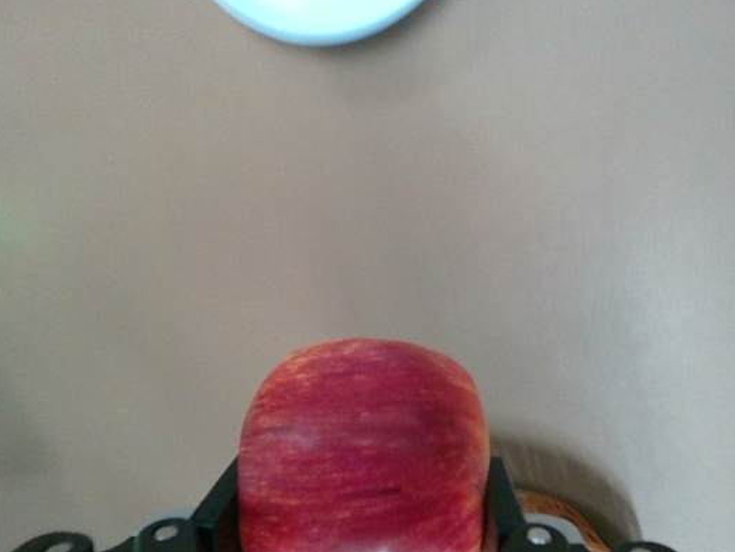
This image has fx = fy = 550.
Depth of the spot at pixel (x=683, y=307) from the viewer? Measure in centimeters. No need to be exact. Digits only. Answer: 36
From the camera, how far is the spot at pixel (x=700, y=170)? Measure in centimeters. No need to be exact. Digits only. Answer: 32
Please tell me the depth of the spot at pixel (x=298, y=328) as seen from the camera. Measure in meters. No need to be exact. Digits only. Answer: 0.45
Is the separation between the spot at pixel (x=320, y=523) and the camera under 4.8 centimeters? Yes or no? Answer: no
